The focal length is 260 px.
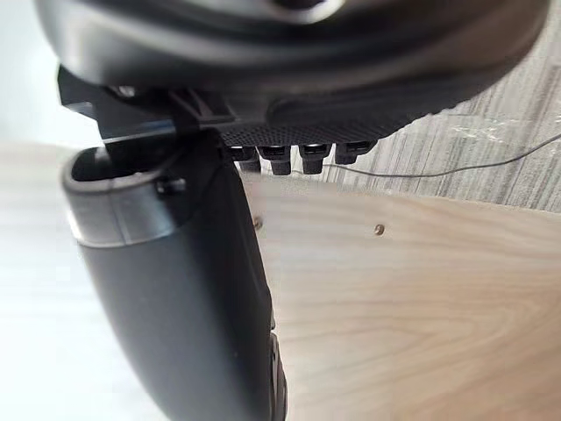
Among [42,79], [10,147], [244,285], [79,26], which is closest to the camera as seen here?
[79,26]

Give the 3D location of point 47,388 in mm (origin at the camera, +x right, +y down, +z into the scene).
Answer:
(-102, 75, 110)

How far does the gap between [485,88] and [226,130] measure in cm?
5.7

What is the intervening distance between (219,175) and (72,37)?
3.4 cm

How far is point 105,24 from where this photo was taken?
40 millimetres

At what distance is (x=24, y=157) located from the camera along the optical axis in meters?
0.095

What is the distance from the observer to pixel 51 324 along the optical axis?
107 mm

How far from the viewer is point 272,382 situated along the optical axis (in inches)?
3.02

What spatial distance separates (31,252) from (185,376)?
0.291 ft

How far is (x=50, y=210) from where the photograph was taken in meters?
0.101

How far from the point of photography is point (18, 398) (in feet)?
0.348

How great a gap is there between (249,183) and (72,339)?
10.0cm

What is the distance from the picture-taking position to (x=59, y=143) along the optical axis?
14.4 centimetres

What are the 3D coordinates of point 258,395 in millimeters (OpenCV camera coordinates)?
(-7, 47, 69)

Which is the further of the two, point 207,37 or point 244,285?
point 244,285

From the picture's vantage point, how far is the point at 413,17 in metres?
0.040

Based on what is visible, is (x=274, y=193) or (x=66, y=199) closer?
(x=66, y=199)

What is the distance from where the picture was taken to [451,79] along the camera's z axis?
0.049 metres

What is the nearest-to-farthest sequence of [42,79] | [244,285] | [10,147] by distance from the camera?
1. [244,285]
2. [10,147]
3. [42,79]

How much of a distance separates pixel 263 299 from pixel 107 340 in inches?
3.47

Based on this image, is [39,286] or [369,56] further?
[39,286]

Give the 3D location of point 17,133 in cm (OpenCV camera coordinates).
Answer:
(-14.7, -4.4, 14.2)

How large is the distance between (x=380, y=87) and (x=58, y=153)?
11.5cm
